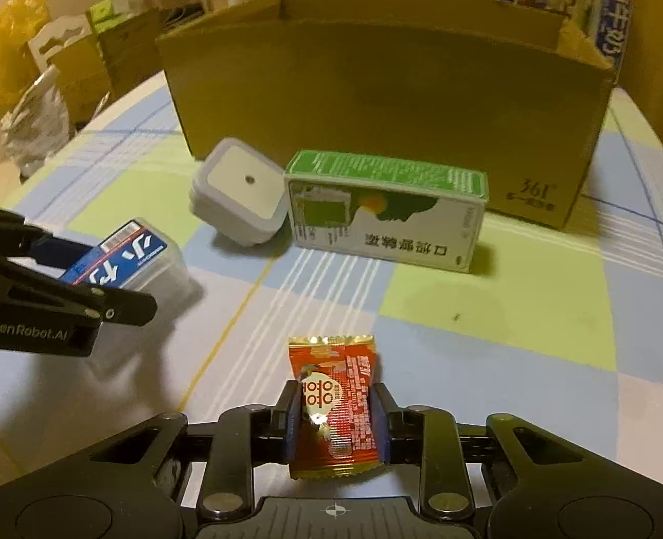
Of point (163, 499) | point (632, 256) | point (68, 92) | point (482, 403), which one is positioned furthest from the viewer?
point (68, 92)

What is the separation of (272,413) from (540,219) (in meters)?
0.24

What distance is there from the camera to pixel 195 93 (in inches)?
11.34

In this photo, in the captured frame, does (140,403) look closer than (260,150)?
Yes

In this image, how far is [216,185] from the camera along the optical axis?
22.8cm

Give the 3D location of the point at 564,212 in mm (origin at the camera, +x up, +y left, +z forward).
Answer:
(44, -168, 241)

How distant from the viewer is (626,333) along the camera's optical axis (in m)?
0.19

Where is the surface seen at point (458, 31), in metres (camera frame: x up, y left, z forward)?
(0.139, -0.072, 0.183)

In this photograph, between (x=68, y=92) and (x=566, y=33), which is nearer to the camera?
(x=566, y=33)

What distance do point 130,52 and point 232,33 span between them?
3.840 feet

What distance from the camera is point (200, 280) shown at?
240 millimetres

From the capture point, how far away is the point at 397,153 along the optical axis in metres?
0.26

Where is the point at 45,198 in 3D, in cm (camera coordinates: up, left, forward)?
(8.7, 32.5, 34.5)

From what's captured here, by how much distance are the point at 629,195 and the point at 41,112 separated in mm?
1397

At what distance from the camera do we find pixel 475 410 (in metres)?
0.17

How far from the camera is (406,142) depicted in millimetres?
255

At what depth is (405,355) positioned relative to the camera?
0.636 feet

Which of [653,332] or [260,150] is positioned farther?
[260,150]

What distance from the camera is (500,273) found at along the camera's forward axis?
22.8 centimetres

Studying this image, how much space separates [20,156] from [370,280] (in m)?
1.24

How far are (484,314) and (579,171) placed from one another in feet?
0.40

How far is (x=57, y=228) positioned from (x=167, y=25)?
1.39 m

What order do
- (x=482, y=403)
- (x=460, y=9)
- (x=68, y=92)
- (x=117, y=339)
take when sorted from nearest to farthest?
(x=482, y=403), (x=117, y=339), (x=460, y=9), (x=68, y=92)
